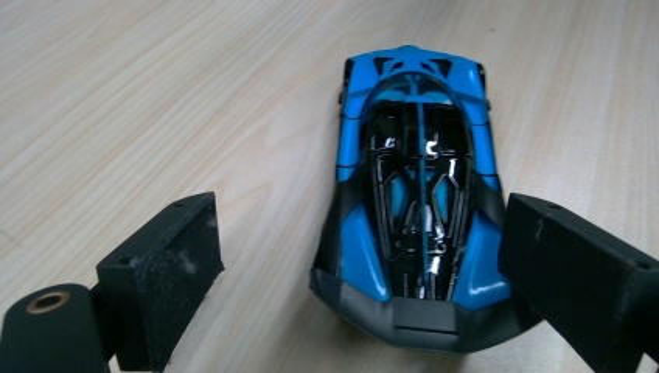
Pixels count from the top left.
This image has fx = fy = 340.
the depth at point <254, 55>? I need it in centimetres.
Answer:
21.2 centimetres
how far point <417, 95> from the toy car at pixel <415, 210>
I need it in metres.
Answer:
0.055 metres
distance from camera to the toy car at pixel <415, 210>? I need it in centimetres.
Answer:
11.3 centimetres
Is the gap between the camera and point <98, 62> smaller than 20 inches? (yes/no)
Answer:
Yes
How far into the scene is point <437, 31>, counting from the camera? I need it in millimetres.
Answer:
213 millimetres
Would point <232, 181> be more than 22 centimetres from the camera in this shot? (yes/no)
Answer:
No
